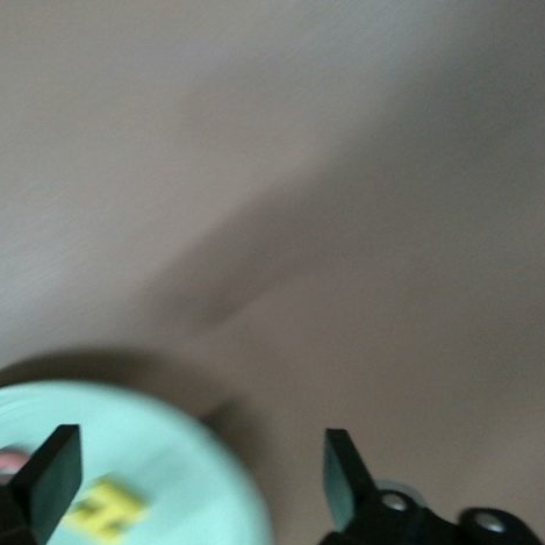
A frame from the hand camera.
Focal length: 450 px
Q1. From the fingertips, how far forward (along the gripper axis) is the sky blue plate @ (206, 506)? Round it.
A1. 7 centimetres.

